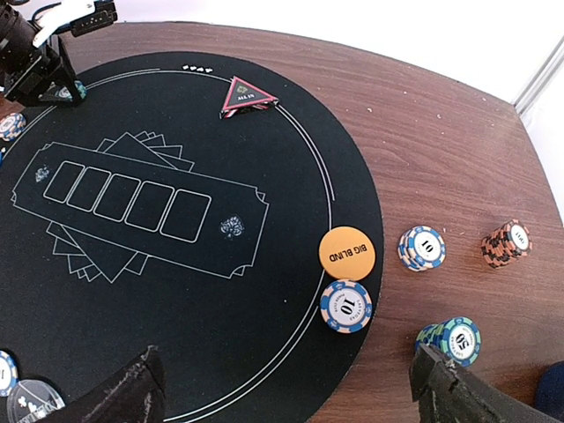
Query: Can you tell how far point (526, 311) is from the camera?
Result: Roughly 9.4 in
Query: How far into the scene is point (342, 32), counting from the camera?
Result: Roughly 17.0 in
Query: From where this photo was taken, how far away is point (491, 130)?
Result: Roughly 15.0 in
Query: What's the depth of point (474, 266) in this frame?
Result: Roughly 10.2 in
